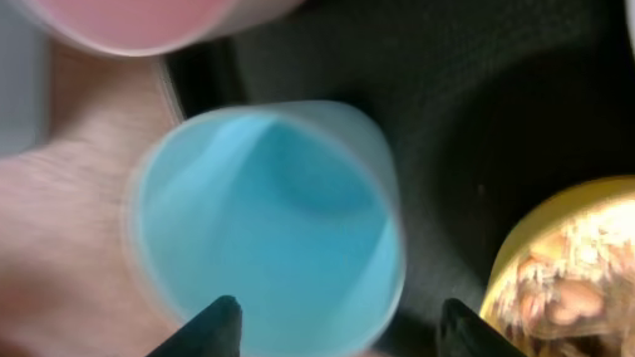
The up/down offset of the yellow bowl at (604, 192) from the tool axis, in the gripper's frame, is 7 millimeters up.
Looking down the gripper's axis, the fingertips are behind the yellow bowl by 48 millimeters.
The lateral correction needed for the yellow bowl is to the right.
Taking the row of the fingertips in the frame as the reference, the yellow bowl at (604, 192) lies above it.
